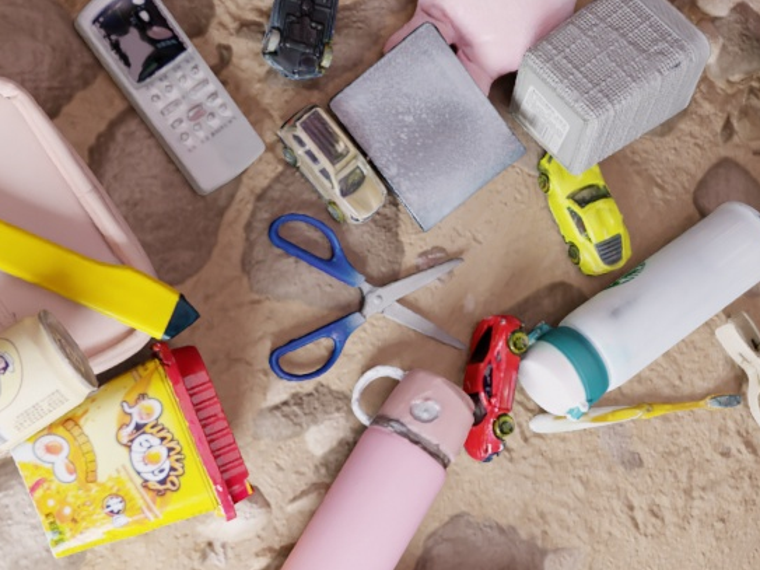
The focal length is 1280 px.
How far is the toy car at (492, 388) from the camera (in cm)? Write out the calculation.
Endpoints: (505, 314), (478, 462)
Actual size ≈ 10.7 cm
Apparent size = √((505 − 478)² + (462 − 314)²) = 150 px
Distance = focal length × actual size / apparent size = 1280 × 10.7 / 150 = 91.3 cm
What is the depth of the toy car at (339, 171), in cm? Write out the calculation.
Endpoints: (291, 116), (373, 215)
Actual size ≈ 9.0 cm
Apparent size = √((373 − 291)² + (215 − 116)²) = 129 px
Distance = focal length × actual size / apparent size = 1280 × 9.0 / 129 = 89.3 cm
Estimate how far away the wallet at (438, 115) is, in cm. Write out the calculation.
Endpoints: (380, 59), (477, 192)
Actual size ≈ 11.8 cm
Apparent size = √((477 − 380)² + (192 − 59)²) = 165 px
Distance = focal length × actual size / apparent size = 1280 × 11.8 / 165 = 91.5 cm
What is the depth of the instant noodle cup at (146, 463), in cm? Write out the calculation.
Endpoints: (30, 498), (226, 417)
Actual size ≈ 13.1 cm
Apparent size = √((226 − 30)² + (498 − 417)²) = 212 px
Distance = focal length × actual size / apparent size = 1280 × 13.1 / 212 = 79.1 cm
